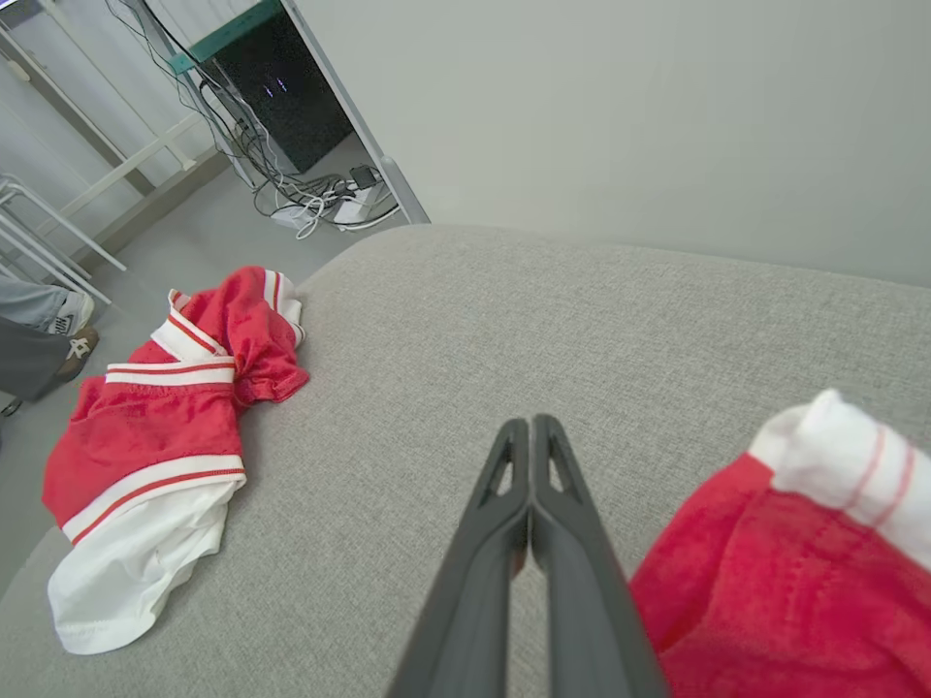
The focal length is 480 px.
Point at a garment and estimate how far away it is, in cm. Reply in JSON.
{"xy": [144, 481], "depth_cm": 26.2}
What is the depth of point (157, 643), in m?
0.23
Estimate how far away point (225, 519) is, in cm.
27.4
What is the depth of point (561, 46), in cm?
54.6
